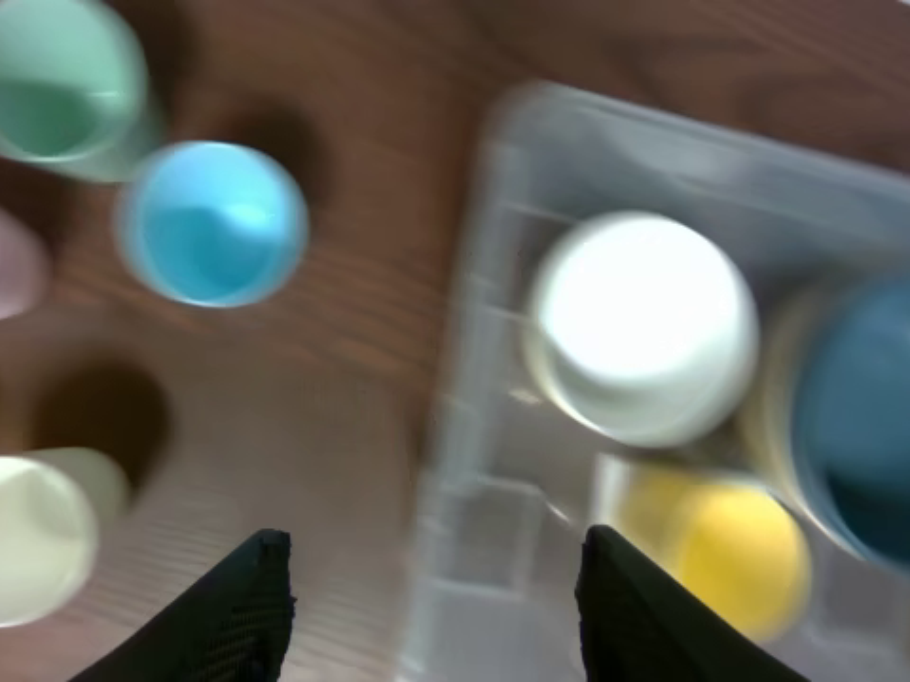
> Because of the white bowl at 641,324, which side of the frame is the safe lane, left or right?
Left
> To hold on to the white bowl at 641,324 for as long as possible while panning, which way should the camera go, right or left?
Right
